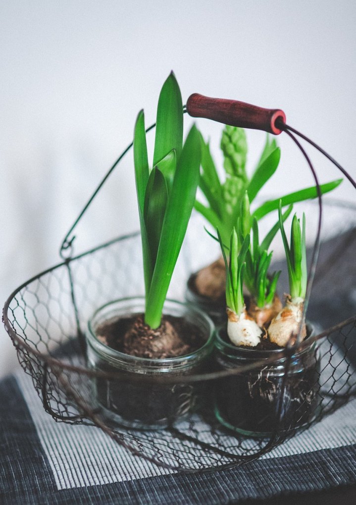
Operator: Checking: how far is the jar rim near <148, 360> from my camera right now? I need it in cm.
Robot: 47.2 centimetres
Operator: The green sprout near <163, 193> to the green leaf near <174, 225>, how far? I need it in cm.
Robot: 2.4 centimetres
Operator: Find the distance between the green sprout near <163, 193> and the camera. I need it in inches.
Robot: 17.9 inches
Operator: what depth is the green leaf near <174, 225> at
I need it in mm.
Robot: 442 millimetres
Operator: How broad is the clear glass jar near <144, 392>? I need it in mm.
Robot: 87 millimetres
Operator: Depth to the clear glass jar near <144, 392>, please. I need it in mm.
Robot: 483 millimetres
